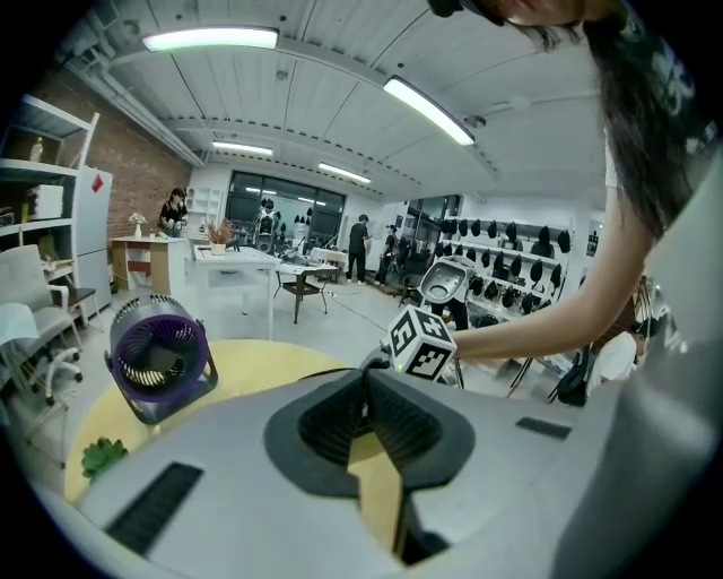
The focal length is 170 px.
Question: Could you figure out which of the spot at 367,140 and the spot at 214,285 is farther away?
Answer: The spot at 367,140.

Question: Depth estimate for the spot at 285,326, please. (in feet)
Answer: 5.8 ft.

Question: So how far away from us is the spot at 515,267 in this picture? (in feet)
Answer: 5.5 ft.

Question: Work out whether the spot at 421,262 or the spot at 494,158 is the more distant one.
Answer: The spot at 421,262.

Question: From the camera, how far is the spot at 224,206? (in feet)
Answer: 11.6 ft.

